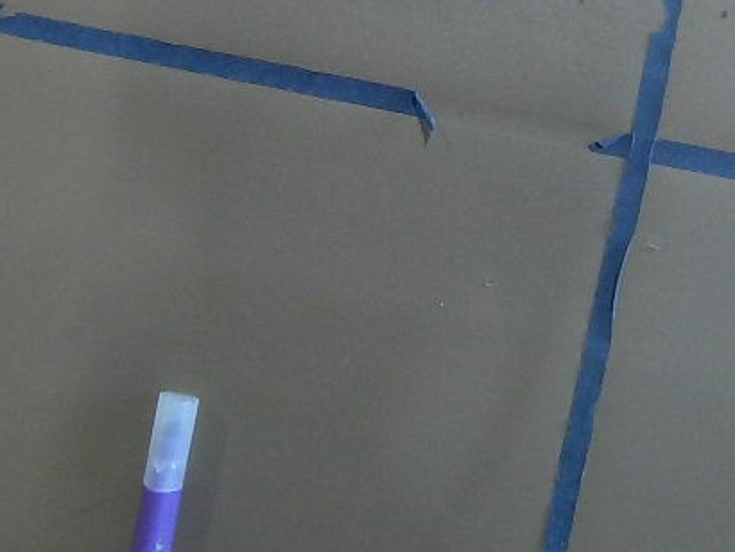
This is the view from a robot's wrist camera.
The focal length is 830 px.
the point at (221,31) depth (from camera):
32.9cm
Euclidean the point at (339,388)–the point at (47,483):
12.4cm
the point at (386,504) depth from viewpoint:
33.3cm
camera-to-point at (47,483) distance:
33.9cm
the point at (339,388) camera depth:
33.2cm
